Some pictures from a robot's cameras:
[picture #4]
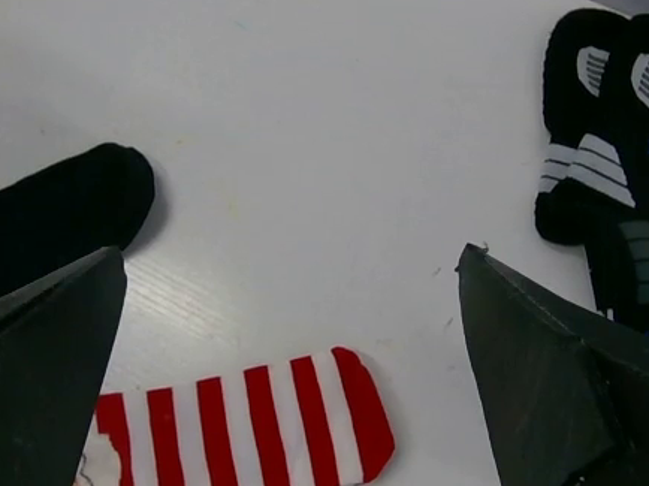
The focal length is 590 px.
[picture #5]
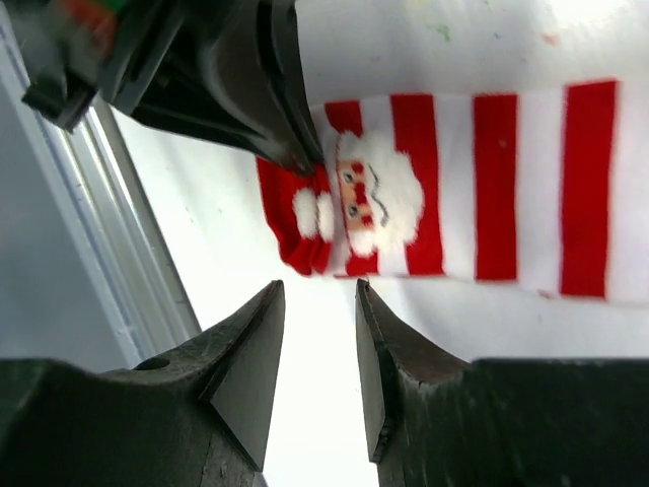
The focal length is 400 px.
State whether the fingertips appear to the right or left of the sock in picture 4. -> right
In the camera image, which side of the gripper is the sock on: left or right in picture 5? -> right
